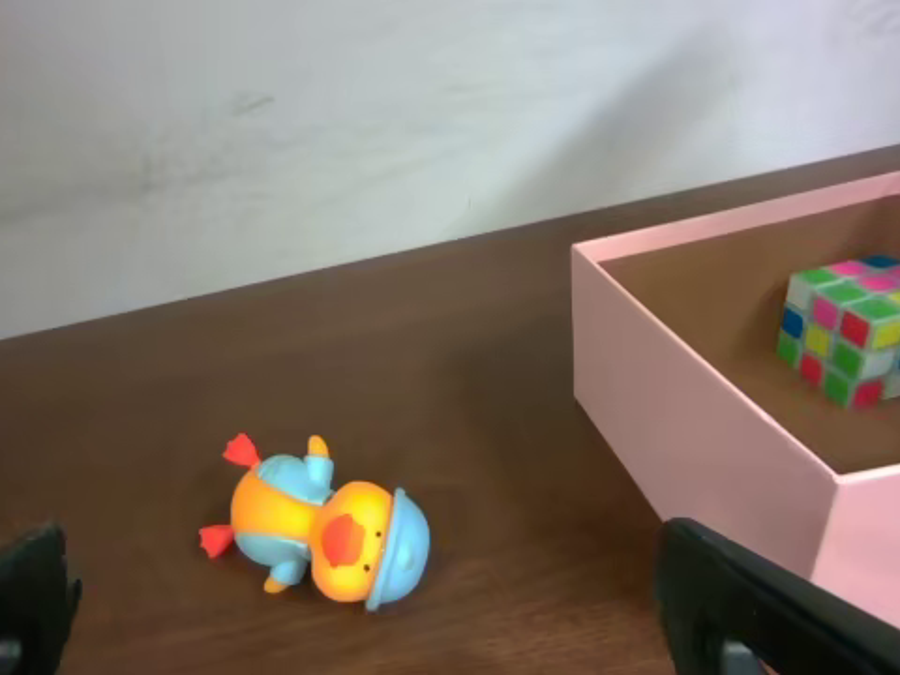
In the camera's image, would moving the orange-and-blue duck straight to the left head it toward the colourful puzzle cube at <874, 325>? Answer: No
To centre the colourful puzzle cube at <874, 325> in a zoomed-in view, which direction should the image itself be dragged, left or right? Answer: Left
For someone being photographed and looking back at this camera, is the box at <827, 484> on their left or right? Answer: Left
